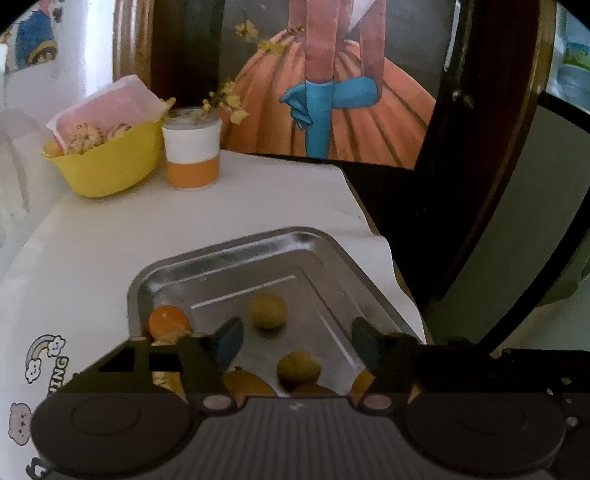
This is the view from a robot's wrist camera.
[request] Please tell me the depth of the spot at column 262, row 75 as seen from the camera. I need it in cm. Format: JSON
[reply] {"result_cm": 55.6}
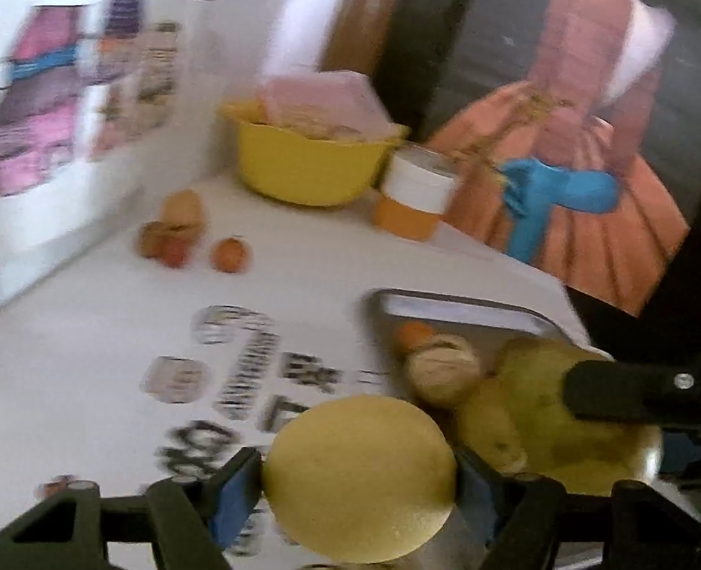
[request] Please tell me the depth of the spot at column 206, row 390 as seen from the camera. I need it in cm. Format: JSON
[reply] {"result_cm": 25.3}
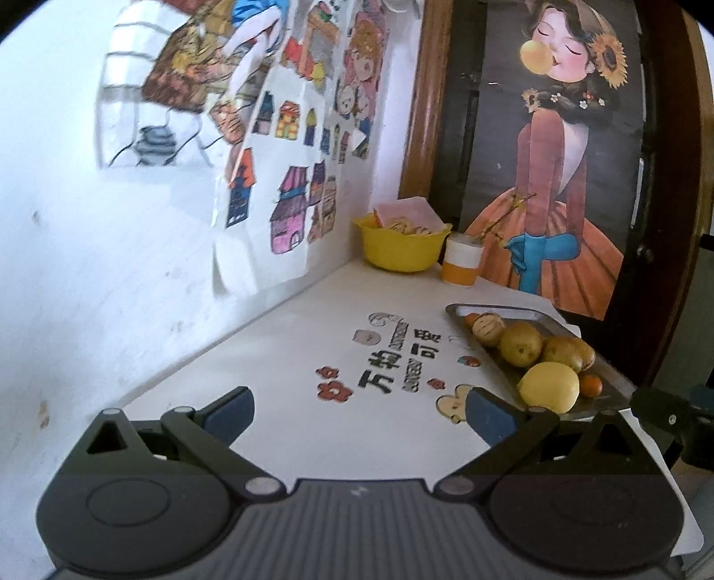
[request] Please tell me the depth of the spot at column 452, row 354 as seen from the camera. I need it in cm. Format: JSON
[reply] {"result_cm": 38.7}
